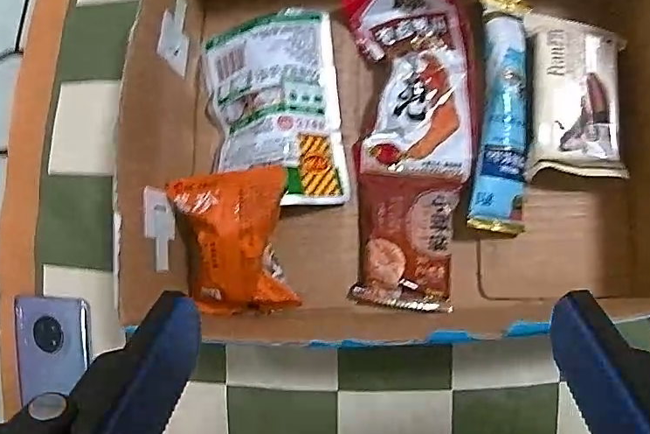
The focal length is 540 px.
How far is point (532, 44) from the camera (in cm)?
36.1
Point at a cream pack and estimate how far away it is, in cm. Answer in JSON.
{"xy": [575, 98], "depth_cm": 34.3}
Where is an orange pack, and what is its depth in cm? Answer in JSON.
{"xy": [234, 234], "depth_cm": 29.7}
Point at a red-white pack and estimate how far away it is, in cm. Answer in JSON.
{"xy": [418, 80], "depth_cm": 36.7}
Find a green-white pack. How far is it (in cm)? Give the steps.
Pixel: (273, 98)
Opposite edges: (213, 119), (338, 103)
Apparent size = √((338 − 213)² + (119 − 103)²) = 126 px
Physical size ≈ 8.8 cm
Distance from the camera = focal length × physical size / apparent size = 540 × 8.8 / 126 = 37.7 cm
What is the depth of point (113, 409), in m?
0.076
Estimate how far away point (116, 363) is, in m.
0.088
